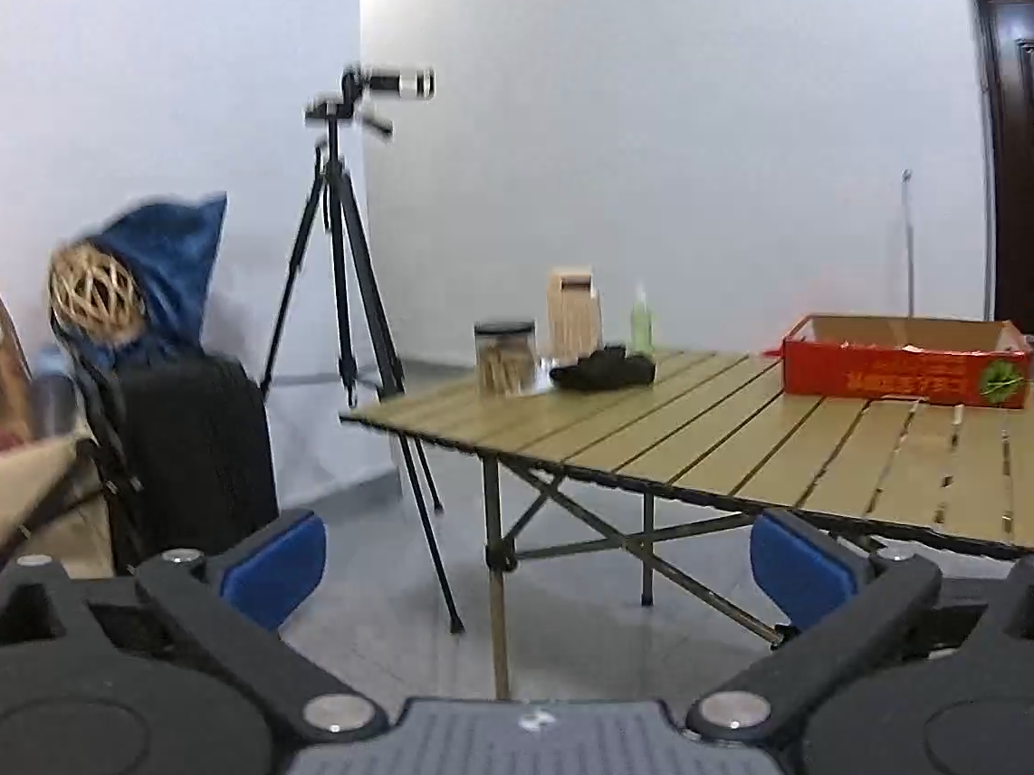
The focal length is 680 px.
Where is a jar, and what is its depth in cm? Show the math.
Position in the image: (505, 358)
Endpoints: (476, 359), (536, 355)
Size in pixels = √((536 - 476)² + (359 - 355)²) = 60 px
Physical size ≈ 8.3 cm
Distance from the camera = focal length · physical size / size in pixels = 680 · 8.3 / 60 = 94.1 cm
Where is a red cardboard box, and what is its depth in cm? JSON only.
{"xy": [908, 371], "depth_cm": 73.0}
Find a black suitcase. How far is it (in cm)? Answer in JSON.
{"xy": [193, 457], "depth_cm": 95.4}
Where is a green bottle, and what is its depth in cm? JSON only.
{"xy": [641, 326], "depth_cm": 105.2}
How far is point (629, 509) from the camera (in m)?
1.637
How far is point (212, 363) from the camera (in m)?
1.041
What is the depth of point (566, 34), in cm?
238.9
